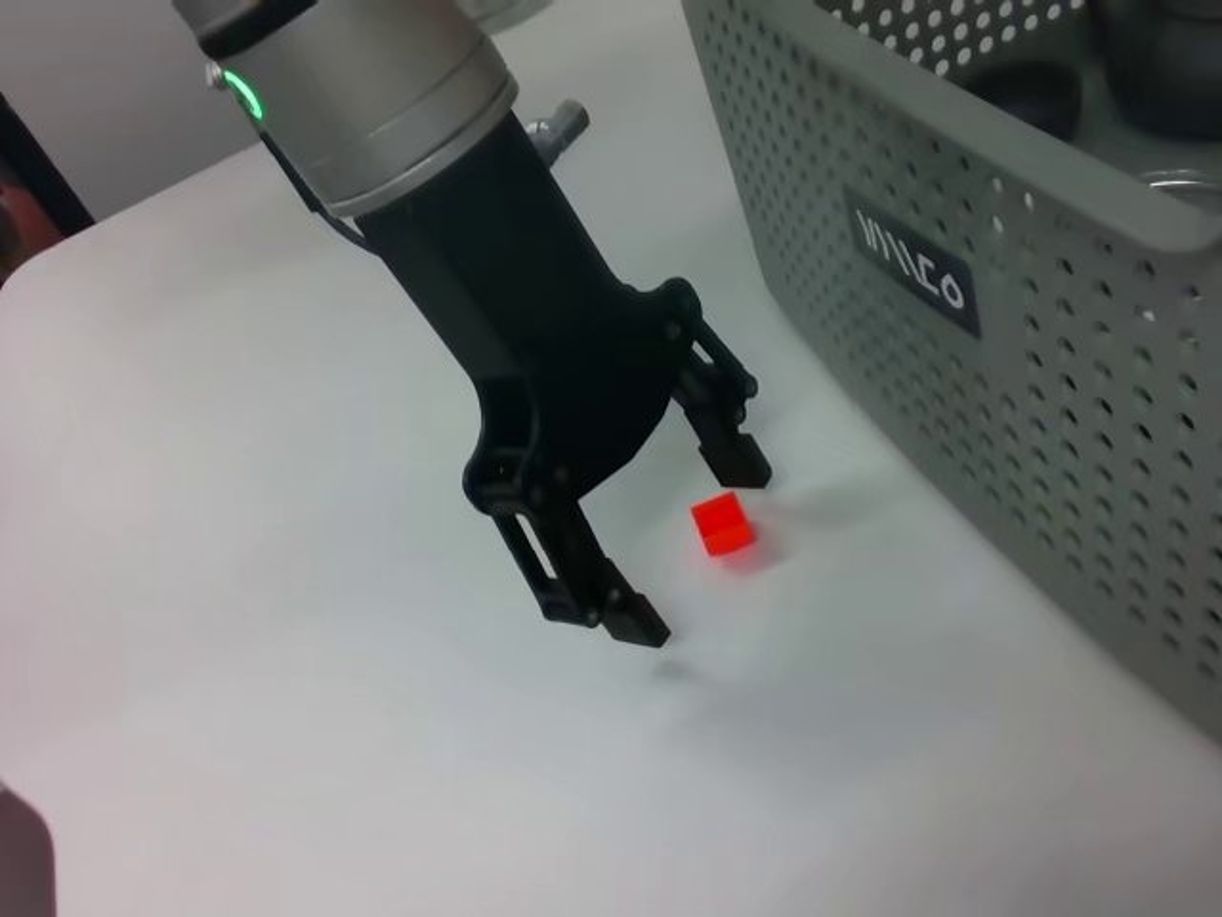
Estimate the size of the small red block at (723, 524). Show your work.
Physical size ~ 1.7 cm
Edges: (714, 500), (734, 550)
Size in pixels = sqrt((734 - 714)**2 + (550 - 500)**2) = 54 px
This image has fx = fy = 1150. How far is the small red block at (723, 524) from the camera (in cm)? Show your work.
Depth = focal length * physical size / size in pixels = 1150 * 1.7 / 54 = 36.2 cm
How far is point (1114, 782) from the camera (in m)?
0.292
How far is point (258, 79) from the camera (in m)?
0.235
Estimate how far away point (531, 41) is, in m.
0.692
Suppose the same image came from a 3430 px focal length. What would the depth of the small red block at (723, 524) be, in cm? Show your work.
Depth = focal length * physical size / size in pixels = 3430 * 1.7 / 54 = 108.0 cm
